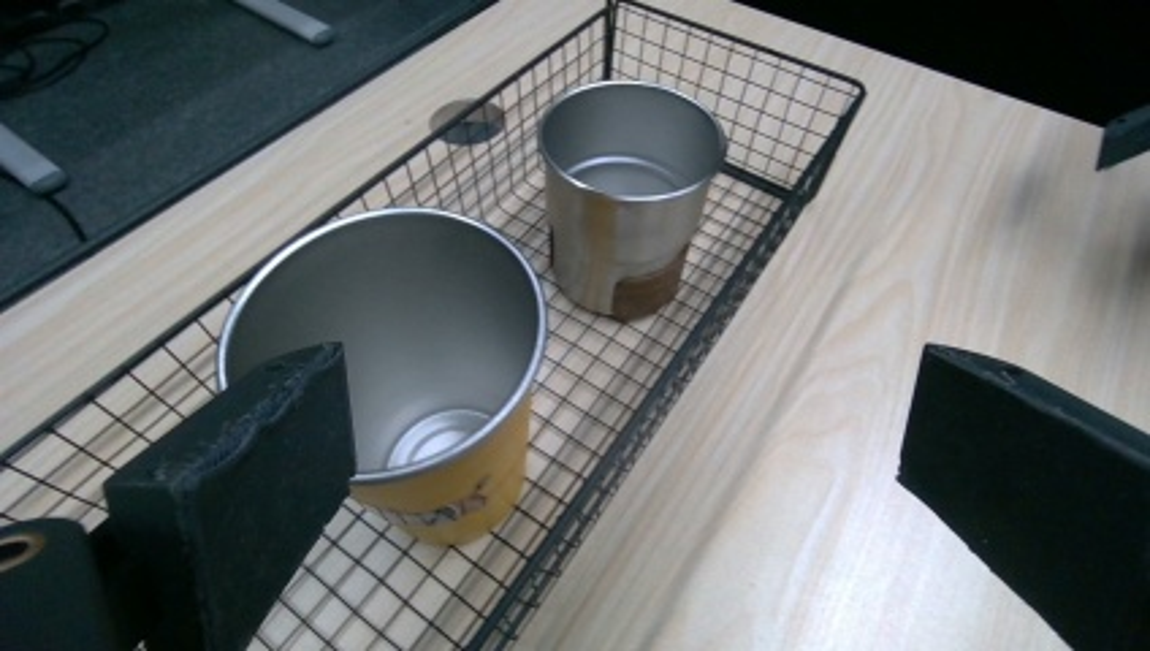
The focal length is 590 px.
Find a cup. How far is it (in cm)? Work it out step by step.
Location: (633, 142)
Endpoints: (575, 301), (652, 84)
Apparent size = √((652 − 575)² + (301 − 84)²) = 230 px
Real size ≈ 10.5 cm
Distance = focal length × real size / apparent size = 590 × 10.5 / 230 = 26.9 cm
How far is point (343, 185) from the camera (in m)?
0.350
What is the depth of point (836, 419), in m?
0.266
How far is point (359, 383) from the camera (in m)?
0.223
